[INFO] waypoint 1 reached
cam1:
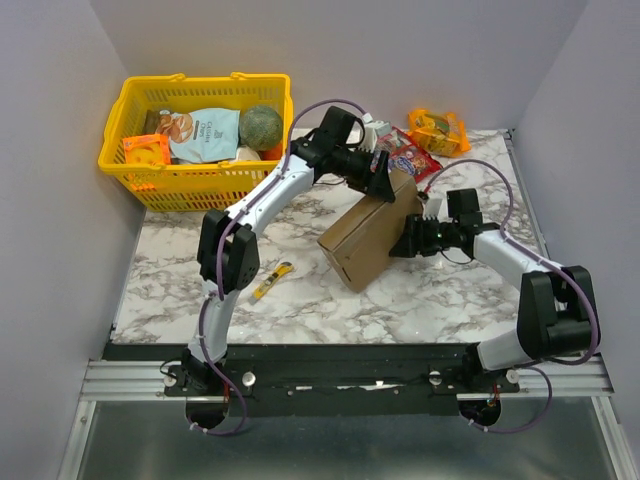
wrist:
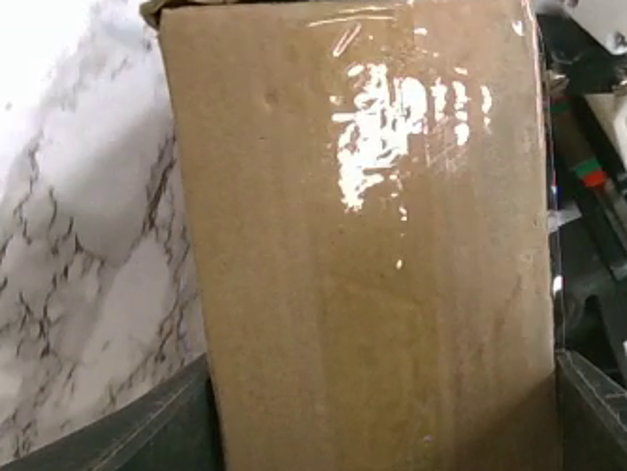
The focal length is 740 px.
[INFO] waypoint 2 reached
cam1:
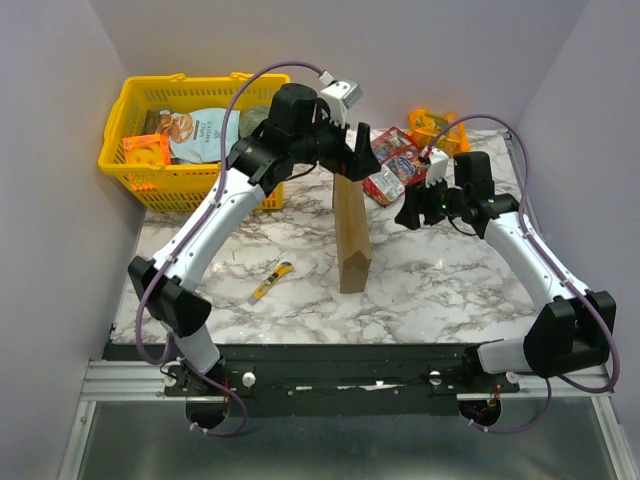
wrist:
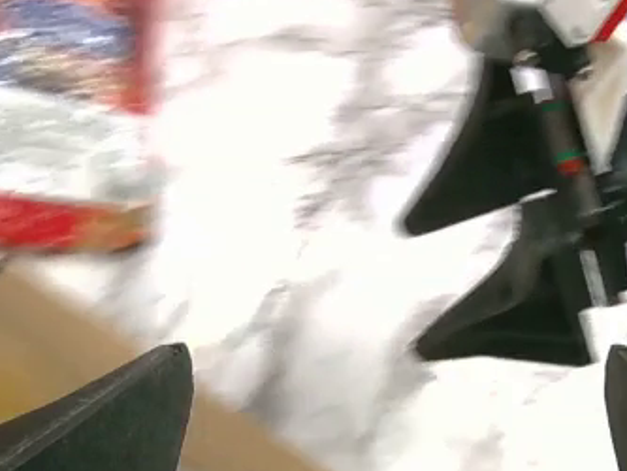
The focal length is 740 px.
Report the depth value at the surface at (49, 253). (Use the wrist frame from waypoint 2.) approximately 489 millimetres
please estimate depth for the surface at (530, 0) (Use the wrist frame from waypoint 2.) approximately 209 millimetres
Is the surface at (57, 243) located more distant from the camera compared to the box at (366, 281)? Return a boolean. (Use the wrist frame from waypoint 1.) true
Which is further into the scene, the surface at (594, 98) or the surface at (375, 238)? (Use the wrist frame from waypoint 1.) the surface at (594, 98)
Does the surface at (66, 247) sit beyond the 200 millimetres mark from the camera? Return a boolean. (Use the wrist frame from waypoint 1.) true
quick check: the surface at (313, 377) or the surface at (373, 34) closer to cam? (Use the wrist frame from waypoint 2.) the surface at (313, 377)
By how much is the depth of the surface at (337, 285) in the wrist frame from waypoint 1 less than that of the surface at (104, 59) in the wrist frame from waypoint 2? 368 millimetres
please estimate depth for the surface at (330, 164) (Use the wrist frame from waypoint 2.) approximately 556 millimetres
